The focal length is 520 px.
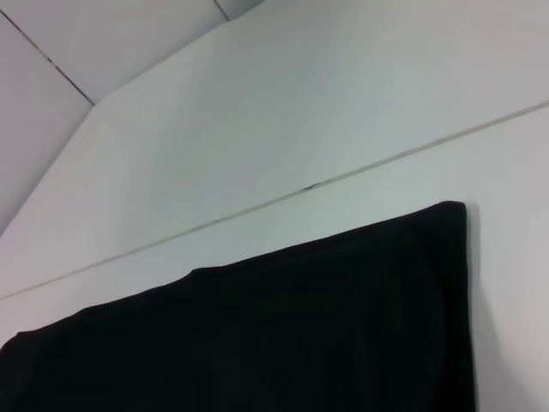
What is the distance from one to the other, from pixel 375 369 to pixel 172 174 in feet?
1.47

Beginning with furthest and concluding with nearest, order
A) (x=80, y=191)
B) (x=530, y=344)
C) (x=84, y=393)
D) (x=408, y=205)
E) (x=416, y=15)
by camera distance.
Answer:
(x=80, y=191)
(x=416, y=15)
(x=84, y=393)
(x=408, y=205)
(x=530, y=344)

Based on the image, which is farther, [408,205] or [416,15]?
[416,15]

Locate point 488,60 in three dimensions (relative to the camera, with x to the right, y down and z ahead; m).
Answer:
(0.175, -0.124, 0.439)

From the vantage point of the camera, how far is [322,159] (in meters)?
0.49

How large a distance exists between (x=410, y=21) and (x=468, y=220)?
0.32m

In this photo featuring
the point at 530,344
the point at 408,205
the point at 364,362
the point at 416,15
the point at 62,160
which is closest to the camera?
the point at 530,344

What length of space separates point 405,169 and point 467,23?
0.19m

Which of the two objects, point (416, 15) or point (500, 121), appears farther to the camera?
point (416, 15)

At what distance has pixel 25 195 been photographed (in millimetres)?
1042

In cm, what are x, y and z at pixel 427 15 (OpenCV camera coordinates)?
(15.6, -20.4, 55.5)

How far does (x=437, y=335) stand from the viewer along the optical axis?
0.29 meters

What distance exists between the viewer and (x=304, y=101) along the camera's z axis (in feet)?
1.94

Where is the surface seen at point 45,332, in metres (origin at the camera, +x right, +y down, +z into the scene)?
(-0.260, 0.138, 0.583)

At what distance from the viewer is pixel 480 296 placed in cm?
29.4

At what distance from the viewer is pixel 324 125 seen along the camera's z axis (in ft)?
1.73

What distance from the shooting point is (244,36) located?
893mm

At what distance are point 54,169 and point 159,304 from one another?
690 mm

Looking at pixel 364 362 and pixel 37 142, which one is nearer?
pixel 364 362

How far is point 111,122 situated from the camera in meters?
1.03

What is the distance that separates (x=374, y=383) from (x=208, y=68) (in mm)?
718

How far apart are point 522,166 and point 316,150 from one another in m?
0.21

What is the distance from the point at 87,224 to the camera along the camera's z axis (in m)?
0.74
